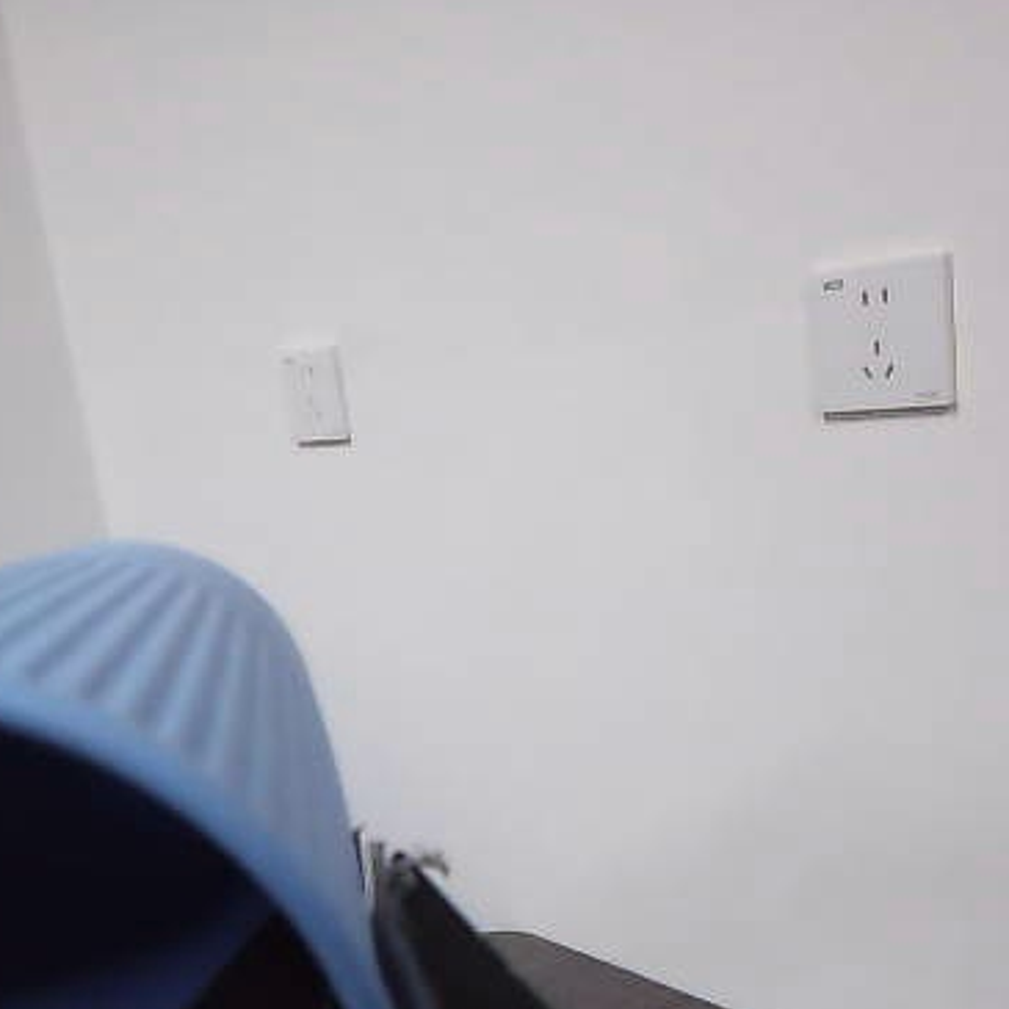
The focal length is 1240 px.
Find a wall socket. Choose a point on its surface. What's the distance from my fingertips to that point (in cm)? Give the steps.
Where the fingertips would meet: pixel (377, 891), depth ≈ 13.4 cm
Wall socket: pixel (880, 335), depth ≈ 73.2 cm
Forward = object depth - fingertip depth = 73.2 - 13.4 = 59.8 cm
Right of the fingertips ≈ 29.3 cm
Down from the fingertips ≈ -21.0 cm
Total distance = √(forward² + right² + down²) = √(59.8² + 29.3² + (-21.0)²) = 69.8 cm
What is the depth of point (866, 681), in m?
0.811
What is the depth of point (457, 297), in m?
0.954
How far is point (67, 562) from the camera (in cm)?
16.4
